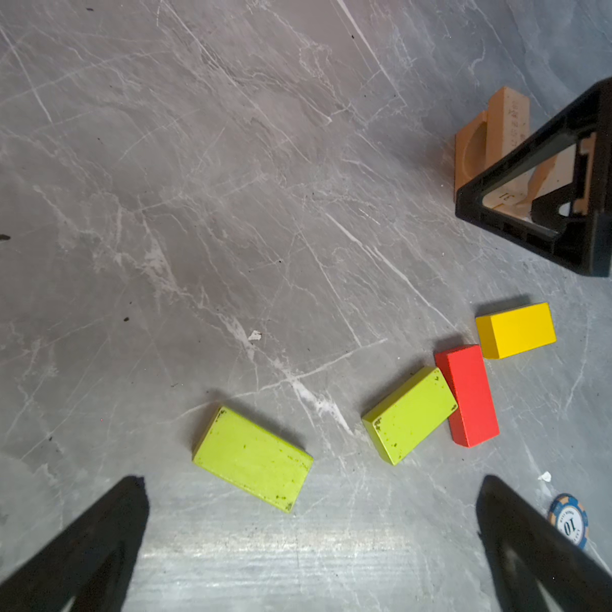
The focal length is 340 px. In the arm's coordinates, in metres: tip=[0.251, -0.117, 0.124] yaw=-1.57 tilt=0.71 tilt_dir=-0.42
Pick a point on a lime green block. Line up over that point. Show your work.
Lime green block: pixel (253, 458)
Going straight down, the gripper lands at: (248, 432)
Offset right in the image ~ 0.003 m
Offset up in the image ~ -0.013 m
Image right, in the arm's axes = (cos(yaw), sin(yaw)) = (cos(-1.57), sin(-1.57)) = (0.001, -1.000)
Image up, in the arm's axes = (-sin(yaw), cos(yaw)) = (1.000, 0.001)
Move = offset right * image right + offset up * image up = 0.003 * (0.001, -1.000) + (-0.013) * (1.000, 0.001) = (-0.013, -0.003) m
Target = tip + move = (0.251, -0.117) + (-0.013, -0.003) = (0.238, -0.120) m
Length of the move = sqrt((-0.013)**2 + (-0.003)**2) = 0.013 m
Already lined up (within 0.02 m)? 0.013 < 0.02, so yes
